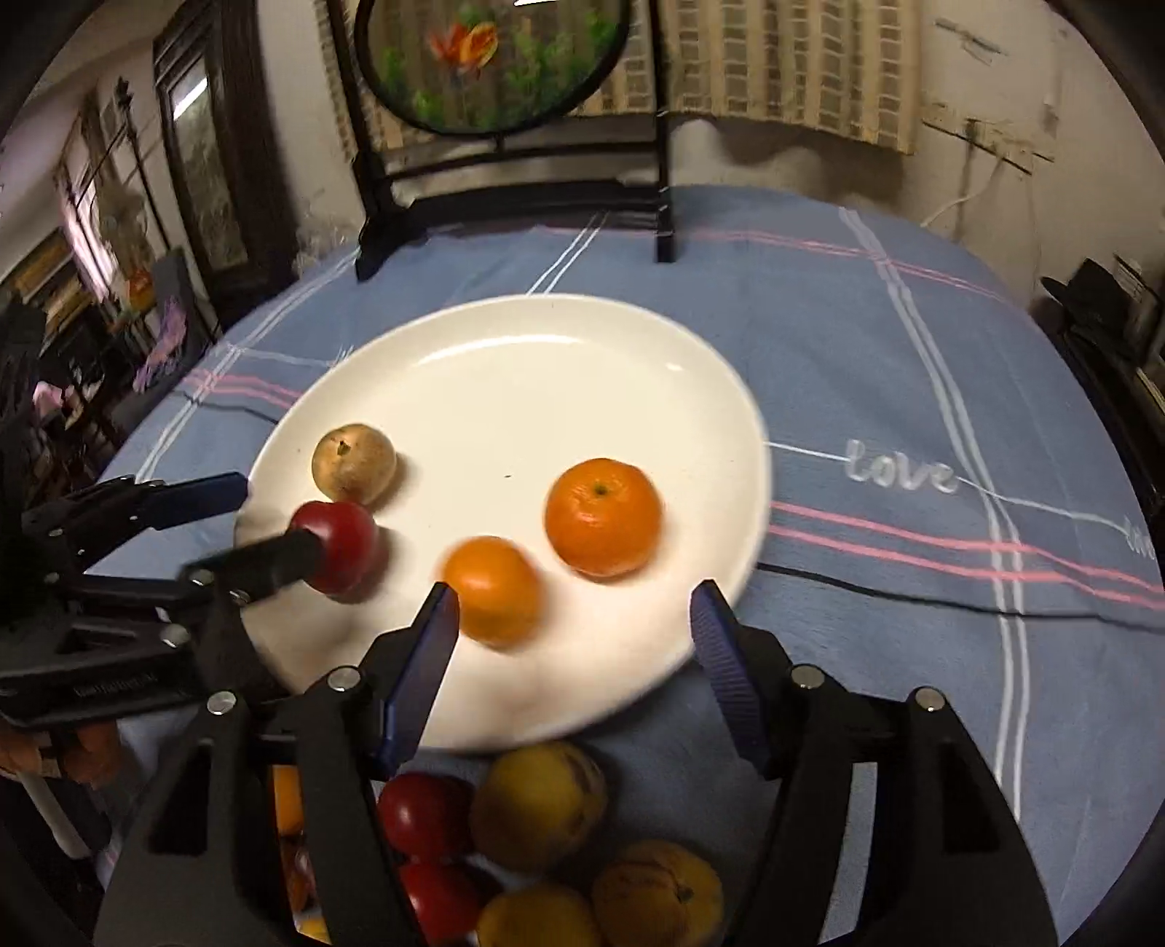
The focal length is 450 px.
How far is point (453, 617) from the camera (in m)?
0.111
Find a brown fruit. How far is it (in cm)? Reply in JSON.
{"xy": [355, 463], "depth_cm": 19.0}
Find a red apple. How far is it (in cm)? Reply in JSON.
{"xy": [337, 545], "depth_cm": 16.1}
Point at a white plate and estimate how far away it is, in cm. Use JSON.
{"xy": [510, 365], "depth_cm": 26.2}
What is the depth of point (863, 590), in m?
0.154
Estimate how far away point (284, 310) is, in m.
0.397
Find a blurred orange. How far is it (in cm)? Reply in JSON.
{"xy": [494, 588], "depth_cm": 13.9}
